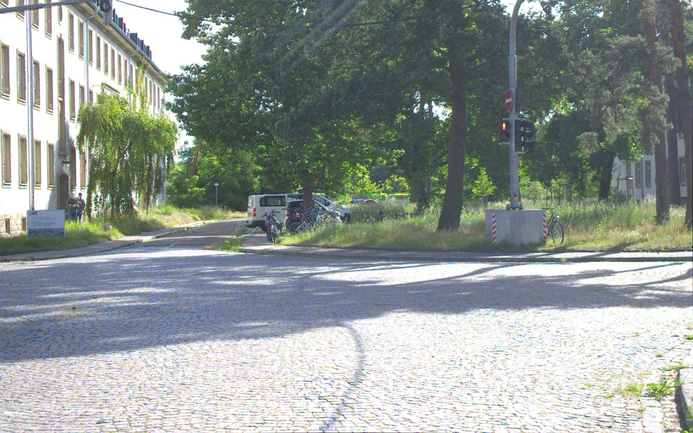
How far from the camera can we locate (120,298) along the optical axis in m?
19.1

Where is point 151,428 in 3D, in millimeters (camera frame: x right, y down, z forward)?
(-1271, 1417, 8133)

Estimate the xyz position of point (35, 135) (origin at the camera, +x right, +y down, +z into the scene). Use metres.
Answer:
(-12.88, -3.19, 51.70)

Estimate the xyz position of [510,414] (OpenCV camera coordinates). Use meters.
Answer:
(1.19, 1.43, 8.84)

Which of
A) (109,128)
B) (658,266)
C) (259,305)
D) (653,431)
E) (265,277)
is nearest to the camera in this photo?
(653,431)

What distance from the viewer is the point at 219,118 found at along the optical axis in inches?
2073

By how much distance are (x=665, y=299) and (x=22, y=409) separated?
39.1 feet

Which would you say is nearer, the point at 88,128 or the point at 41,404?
the point at 41,404

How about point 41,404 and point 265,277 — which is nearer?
point 41,404

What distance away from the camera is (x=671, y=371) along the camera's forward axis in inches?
439

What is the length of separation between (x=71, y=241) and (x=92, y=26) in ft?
91.3

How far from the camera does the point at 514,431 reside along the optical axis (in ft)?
26.7

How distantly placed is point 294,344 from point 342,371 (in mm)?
2028

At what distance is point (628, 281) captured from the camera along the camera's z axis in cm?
2174

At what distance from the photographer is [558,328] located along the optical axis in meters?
14.3

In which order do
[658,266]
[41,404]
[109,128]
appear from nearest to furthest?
[41,404]
[658,266]
[109,128]

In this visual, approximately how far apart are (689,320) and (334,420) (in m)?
8.35

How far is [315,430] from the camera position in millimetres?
8110

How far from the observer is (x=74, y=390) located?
994cm

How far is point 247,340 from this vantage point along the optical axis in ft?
42.8

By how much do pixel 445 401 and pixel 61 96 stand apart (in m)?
51.2

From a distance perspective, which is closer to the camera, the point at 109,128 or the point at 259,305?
the point at 259,305

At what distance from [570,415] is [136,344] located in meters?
5.53
